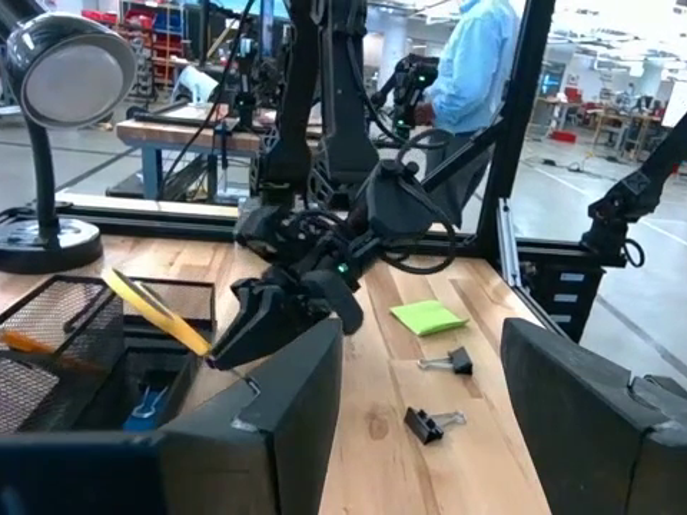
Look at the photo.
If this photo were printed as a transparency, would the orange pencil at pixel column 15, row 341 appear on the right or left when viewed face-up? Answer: left
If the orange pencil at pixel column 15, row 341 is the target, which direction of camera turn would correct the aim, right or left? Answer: left
